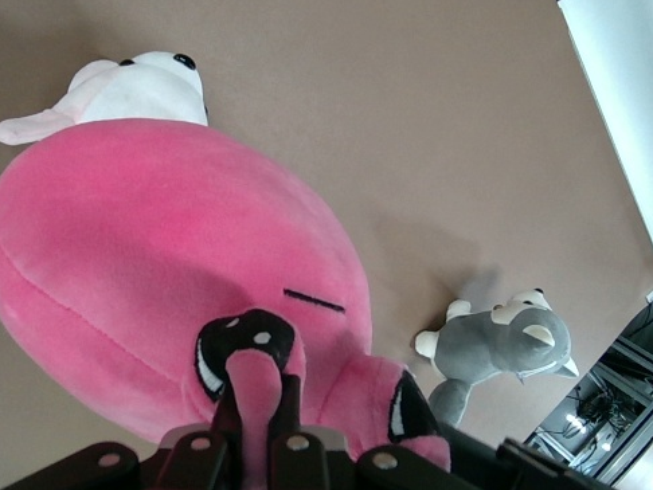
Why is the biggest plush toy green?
The biggest plush toy is pink, not green.
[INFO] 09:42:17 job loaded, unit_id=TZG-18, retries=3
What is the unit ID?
The unit ID is TZG-18.
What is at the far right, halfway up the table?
A grey-and-white plush dog
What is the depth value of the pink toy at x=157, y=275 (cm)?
19.0 cm, roughly.
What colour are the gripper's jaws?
Black
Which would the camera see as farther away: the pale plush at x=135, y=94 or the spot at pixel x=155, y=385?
That would be the pale plush at x=135, y=94.
